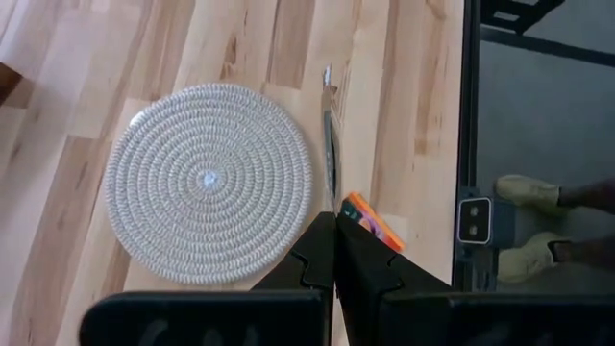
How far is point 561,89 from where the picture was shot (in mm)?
1333

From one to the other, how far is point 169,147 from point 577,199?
4.327 feet

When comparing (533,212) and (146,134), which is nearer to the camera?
(146,134)

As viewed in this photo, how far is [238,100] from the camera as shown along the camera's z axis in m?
0.324

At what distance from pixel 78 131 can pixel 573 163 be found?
1.624 m

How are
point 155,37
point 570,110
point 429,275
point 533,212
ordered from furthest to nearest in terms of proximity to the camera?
point 570,110 → point 533,212 → point 155,37 → point 429,275

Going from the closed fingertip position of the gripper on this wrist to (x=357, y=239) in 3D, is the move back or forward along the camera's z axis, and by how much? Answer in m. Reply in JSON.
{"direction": "back", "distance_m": 0.026}

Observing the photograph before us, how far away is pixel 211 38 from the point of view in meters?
0.339

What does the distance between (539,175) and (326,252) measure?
4.853 feet

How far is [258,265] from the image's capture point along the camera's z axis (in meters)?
0.294

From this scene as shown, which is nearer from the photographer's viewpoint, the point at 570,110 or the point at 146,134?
the point at 146,134

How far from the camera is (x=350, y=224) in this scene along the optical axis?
0.094 m

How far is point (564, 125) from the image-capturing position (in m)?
1.298

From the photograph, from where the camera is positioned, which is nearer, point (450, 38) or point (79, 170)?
point (79, 170)

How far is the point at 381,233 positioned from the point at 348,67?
18.5cm

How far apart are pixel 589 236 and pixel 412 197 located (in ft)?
4.263

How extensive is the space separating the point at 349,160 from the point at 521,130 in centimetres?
126.5

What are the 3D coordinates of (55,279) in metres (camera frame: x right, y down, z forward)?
(-0.229, 0.093, 0.277)

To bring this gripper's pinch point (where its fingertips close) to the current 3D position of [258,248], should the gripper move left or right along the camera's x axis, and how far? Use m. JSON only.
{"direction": "left", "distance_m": 0.059}

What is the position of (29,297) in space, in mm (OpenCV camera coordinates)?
(-248, 107, 273)

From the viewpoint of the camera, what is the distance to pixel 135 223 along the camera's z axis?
0.291m

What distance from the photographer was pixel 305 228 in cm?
30.8

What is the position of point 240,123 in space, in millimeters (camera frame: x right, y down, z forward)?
(-71, -54, 319)

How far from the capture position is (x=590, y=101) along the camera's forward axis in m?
1.337

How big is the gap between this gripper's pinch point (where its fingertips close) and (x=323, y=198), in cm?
20.9

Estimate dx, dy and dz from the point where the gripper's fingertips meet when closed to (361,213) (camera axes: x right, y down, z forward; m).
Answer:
(0.043, 0.019, 0.208)

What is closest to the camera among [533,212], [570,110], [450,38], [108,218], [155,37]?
[108,218]
